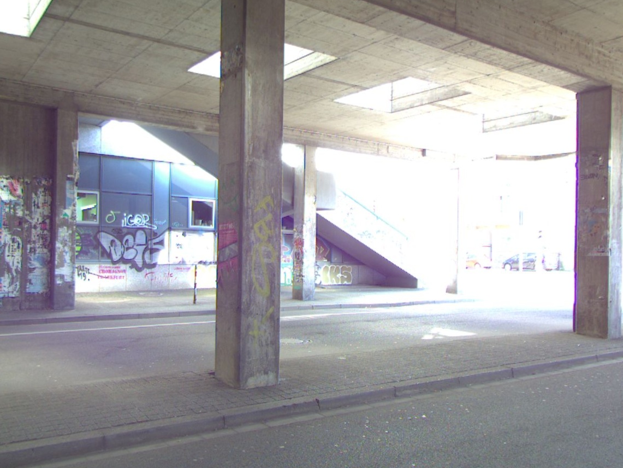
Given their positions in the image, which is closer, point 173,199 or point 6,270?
point 6,270

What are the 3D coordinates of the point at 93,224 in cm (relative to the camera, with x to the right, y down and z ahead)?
(-660, -27, 1563)

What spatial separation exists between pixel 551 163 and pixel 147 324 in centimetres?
4935

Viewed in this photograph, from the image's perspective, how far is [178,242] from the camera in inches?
683

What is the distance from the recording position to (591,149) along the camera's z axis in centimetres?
983

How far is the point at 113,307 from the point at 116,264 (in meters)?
4.53

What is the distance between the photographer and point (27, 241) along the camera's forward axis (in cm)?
1135

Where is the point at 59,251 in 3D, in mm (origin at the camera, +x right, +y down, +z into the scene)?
(-5729, 377, 11621)

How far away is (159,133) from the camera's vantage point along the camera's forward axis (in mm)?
15170

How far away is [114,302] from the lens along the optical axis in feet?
41.6

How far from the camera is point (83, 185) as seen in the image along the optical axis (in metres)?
15.4

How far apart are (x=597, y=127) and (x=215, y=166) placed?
725 centimetres

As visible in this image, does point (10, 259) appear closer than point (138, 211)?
Yes

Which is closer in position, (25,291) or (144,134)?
(25,291)

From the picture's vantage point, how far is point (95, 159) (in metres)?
15.7

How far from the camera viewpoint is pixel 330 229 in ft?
66.7

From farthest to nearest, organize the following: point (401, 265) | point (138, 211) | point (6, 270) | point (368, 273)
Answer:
1. point (368, 273)
2. point (401, 265)
3. point (138, 211)
4. point (6, 270)

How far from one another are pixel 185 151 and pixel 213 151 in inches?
425

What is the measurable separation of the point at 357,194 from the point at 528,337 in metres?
14.1

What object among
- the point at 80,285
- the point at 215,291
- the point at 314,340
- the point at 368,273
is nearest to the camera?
the point at 215,291

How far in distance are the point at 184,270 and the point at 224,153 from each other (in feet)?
42.0

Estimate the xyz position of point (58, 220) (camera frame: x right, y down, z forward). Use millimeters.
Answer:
(-5754, -301, 11588)

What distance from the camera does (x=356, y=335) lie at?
29.5 ft
